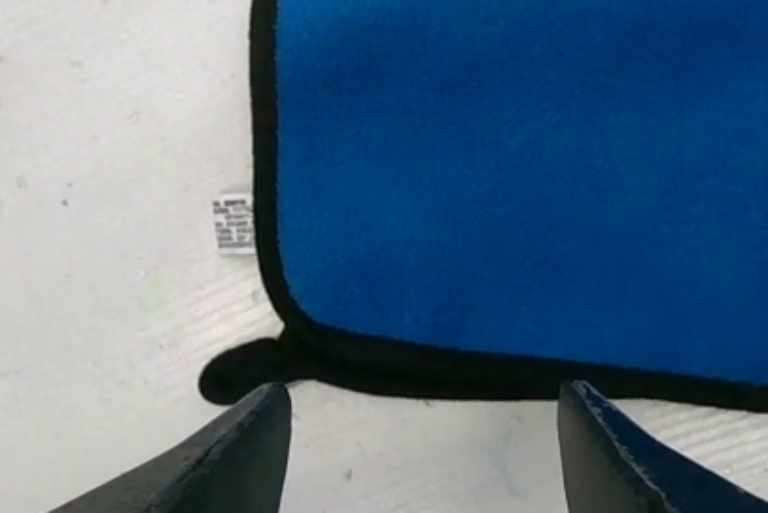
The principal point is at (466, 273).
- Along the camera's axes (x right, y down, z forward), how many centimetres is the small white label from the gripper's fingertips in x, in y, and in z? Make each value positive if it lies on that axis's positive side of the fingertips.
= [-7.1, -4.6, 10.2]
